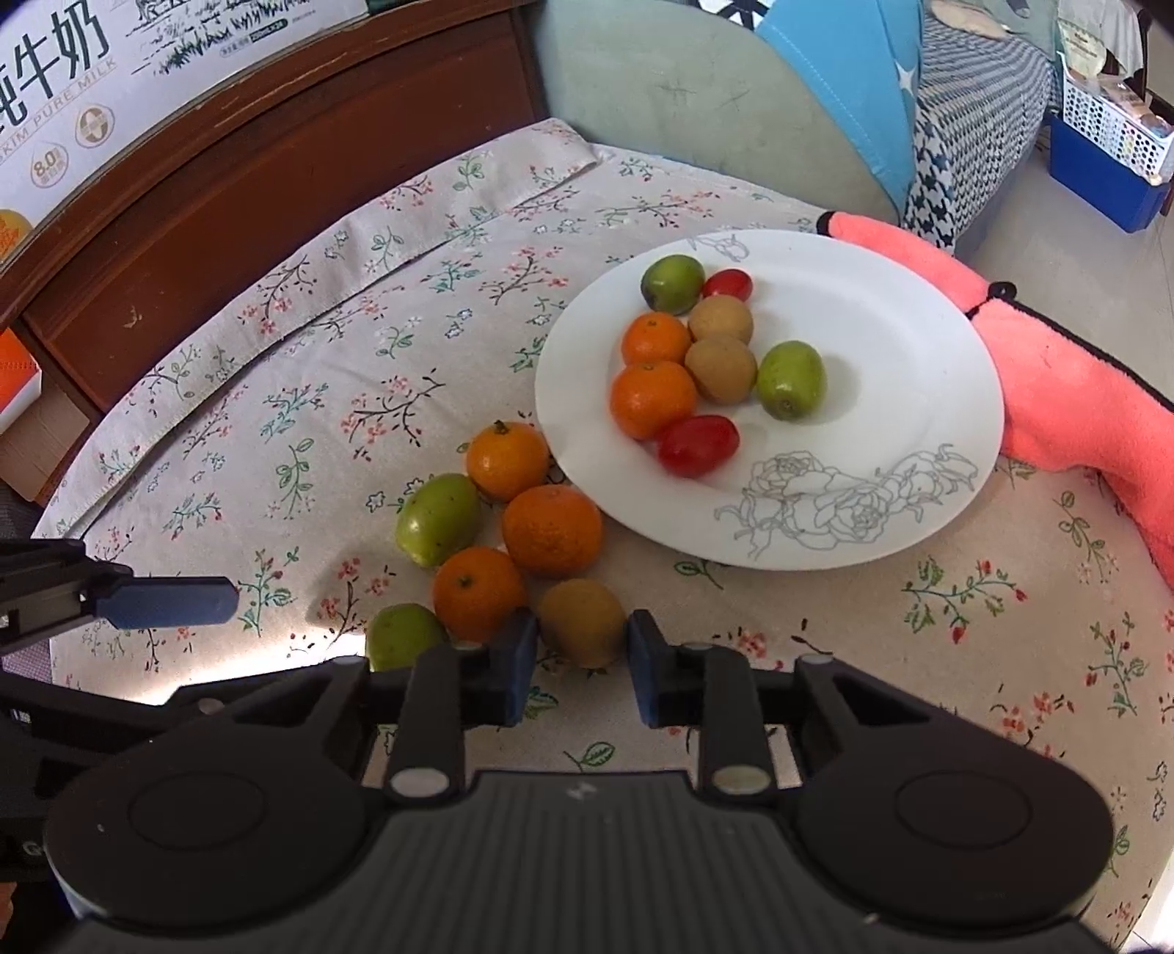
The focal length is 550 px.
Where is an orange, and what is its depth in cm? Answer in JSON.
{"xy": [552, 531], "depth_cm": 17.8}
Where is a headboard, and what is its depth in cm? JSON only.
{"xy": [246, 173], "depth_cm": 27.0}
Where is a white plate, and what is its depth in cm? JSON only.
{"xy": [902, 442], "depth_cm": 18.7}
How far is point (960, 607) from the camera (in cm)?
15.8
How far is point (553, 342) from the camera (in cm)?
25.0
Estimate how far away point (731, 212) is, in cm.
32.5
